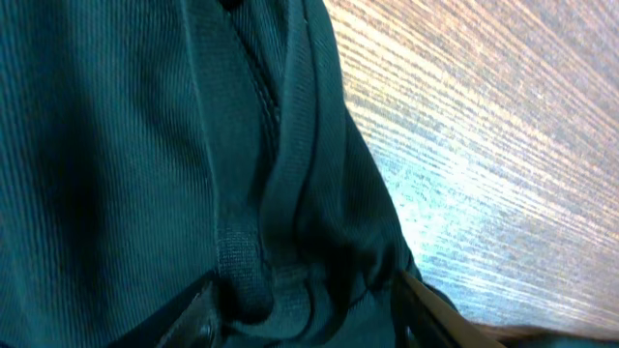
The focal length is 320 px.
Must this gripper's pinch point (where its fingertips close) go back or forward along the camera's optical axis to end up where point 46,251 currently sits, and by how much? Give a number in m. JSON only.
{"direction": "back", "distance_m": 0.019}

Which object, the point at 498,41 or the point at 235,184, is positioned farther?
the point at 498,41

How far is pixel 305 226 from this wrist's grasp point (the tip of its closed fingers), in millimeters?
18

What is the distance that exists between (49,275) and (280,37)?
0.279 feet

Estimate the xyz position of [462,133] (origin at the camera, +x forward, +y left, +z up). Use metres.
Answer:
(0.129, -0.063, 0.017)

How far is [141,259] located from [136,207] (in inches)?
0.60

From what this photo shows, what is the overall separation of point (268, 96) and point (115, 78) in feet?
0.126

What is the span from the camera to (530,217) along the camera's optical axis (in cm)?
15.2

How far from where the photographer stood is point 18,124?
0.071m

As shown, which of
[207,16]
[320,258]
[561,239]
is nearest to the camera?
[207,16]

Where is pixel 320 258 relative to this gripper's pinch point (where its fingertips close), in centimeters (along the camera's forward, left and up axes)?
(0.8, -0.4, 0.6)

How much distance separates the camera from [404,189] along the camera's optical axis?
122 millimetres

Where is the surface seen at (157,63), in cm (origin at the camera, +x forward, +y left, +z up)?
(8.0, 3.9, 2.9)

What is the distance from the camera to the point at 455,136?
128 mm

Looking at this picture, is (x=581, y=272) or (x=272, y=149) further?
(x=581, y=272)

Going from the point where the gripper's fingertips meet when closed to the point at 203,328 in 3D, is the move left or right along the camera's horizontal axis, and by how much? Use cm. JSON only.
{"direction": "left", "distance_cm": 2.6}

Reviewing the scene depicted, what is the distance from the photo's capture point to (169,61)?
0.081 m

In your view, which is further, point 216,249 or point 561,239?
point 561,239

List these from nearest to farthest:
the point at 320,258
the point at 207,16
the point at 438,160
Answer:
the point at 207,16 → the point at 320,258 → the point at 438,160

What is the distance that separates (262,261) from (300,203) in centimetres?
2.1

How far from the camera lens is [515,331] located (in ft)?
0.526

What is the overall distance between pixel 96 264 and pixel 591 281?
24.2 centimetres

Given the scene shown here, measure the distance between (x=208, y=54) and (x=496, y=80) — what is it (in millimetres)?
117

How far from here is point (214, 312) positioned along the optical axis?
0.284 feet

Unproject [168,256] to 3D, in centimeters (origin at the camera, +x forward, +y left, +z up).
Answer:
(8.9, 4.0, -2.3)

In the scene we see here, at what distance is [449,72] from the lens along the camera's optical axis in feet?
0.402

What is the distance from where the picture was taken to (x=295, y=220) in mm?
97
